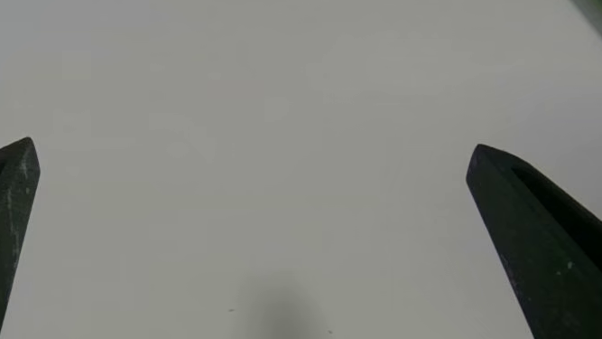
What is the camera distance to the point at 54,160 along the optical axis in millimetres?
240

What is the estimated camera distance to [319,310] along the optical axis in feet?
0.646

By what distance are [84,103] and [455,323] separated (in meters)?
0.186

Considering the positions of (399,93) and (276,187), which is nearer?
(276,187)

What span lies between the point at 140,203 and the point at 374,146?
99 mm

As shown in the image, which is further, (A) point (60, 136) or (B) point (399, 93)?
(B) point (399, 93)

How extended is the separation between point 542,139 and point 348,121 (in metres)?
0.078

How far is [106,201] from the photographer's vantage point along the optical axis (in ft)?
0.738

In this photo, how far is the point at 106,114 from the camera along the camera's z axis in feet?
0.857

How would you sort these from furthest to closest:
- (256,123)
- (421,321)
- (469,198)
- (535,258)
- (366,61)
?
(366,61), (256,123), (469,198), (421,321), (535,258)

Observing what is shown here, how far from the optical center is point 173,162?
0.241 metres

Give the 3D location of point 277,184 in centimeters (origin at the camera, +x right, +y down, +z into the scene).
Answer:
(-1.0, 0.6, 23.4)

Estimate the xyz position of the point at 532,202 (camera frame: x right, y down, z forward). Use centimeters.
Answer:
(3.9, 0.6, 10.8)

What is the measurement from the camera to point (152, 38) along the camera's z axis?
303 millimetres

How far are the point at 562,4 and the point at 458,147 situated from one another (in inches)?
5.07

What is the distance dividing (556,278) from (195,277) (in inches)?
5.12

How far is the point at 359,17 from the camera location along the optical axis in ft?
1.042

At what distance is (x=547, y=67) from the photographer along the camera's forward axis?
29.1 centimetres

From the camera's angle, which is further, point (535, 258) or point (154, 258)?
point (154, 258)

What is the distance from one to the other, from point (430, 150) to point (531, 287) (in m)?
0.146

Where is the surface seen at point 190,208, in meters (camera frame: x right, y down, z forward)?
(-0.044, 0.015, 0.224)

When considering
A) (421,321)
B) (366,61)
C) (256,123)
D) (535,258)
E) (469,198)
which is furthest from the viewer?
(366,61)

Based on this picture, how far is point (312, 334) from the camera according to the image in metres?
0.190
